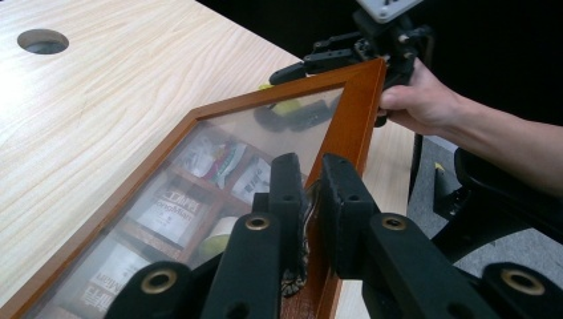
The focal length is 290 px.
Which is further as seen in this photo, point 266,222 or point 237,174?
point 237,174

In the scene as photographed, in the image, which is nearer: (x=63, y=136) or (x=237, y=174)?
(x=237, y=174)

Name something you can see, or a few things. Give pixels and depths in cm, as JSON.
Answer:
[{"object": "glazed lid", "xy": [356, 113], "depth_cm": 17.5}]

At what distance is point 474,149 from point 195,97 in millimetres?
361

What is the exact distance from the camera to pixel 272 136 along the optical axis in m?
0.217

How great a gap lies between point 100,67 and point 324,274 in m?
0.394

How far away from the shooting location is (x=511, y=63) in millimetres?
531

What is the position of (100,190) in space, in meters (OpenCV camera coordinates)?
(-0.176, 0.030, 0.277)

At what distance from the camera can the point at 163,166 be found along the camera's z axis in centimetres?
26.3

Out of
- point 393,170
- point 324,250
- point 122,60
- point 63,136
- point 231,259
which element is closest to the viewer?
point 231,259

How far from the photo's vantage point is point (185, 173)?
0.244 meters

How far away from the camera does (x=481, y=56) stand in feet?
1.795

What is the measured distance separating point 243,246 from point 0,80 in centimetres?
39.2

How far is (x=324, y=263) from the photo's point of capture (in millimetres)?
93

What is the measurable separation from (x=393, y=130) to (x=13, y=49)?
54.0cm

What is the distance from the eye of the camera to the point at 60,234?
24.5 cm

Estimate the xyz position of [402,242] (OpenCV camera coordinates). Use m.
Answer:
(0.028, 0.019, 0.065)

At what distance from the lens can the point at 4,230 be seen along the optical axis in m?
0.234
